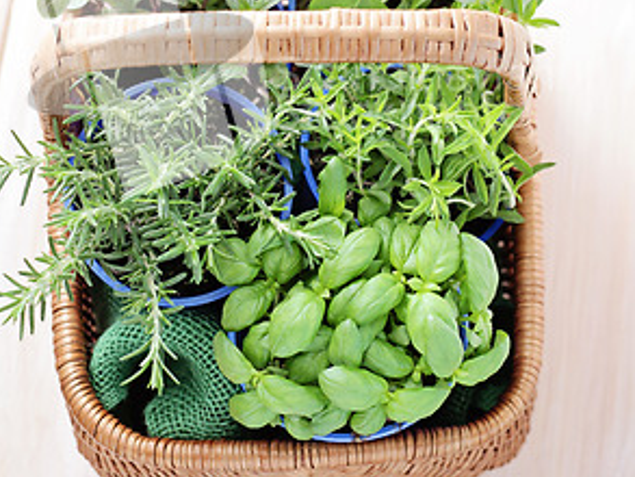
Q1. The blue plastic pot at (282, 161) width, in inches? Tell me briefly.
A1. roughly 5.2 inches

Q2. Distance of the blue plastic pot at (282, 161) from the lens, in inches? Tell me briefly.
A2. The depth is 40.4 inches.

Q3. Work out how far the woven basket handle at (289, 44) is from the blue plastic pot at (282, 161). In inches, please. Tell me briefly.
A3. 5.7 inches or so.

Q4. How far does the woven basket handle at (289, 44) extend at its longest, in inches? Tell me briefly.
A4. About 10.0 inches.

